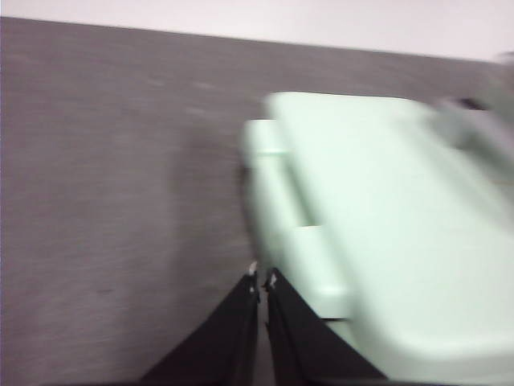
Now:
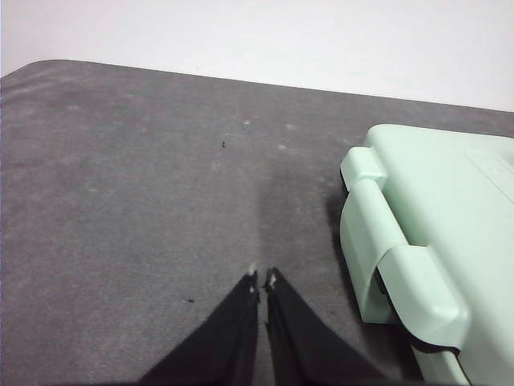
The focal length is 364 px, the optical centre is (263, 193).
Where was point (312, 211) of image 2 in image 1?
[228, 181]
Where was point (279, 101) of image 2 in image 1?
[192, 55]
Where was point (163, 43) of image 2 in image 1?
out of view
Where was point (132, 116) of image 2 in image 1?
[24, 83]
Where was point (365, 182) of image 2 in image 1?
[269, 160]
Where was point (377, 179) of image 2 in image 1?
[280, 156]
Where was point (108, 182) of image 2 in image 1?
[6, 168]
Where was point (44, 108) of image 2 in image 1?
out of view
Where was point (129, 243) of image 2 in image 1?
[38, 237]
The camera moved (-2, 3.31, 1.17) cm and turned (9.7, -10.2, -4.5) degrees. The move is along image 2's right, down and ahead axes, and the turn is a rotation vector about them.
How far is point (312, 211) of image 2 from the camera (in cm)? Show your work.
Same point in image 1: (228, 181)
Lens distortion: small
Corrected for the turn = (228, 181) rotated by (-9.7, 10.2, 4.5) degrees = (292, 243)
Disparity in y = 243 - 211 = 32 px
Pixels from centre = 243 - 193 = 50 px
Depth = (focal length * move down - pixels from centre * move ahead) / disparity = (364 * 3.31 - 50 * 1.17) / 32 = (1204.84 - 58.5) / 32 = 1146.34 / 32 = 35.8 cm
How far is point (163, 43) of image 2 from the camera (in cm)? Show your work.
Same point in image 1: out of view, so can't triangulate
Depth ~ 65.5 cm
